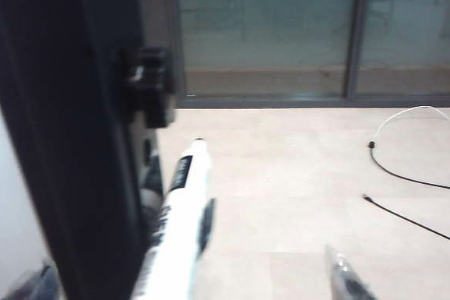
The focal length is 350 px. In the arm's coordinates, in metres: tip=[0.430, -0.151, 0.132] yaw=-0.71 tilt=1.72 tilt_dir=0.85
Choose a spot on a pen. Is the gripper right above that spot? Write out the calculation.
Pen: at (176, 234)
Spot straight below the gripper: (193, 280)
Error right in the picture ~ -0.007 m
Error up in the picture ~ 0.016 m
Picture right, in the arm's axes = (cos(yaw), sin(yaw)) = (cos(-0.71), sin(-0.71)) = (0.758, -0.652)
Picture up, in the arm's axes = (-sin(yaw), cos(yaw)) = (0.652, 0.758)
Move = error right * picture right + error up * picture up = -0.007 * (0.758, -0.652) + 0.016 * (0.652, 0.758) = (0.005, 0.017) m
Goal = tip + move = (0.430, -0.151) + (0.005, 0.017) = (0.435, -0.134) m
Length of the move = sqrt(0.005**2 + 0.017**2) = 0.018 m
Lined up (within 0.02 m)? 0.018 < 0.02, so yes
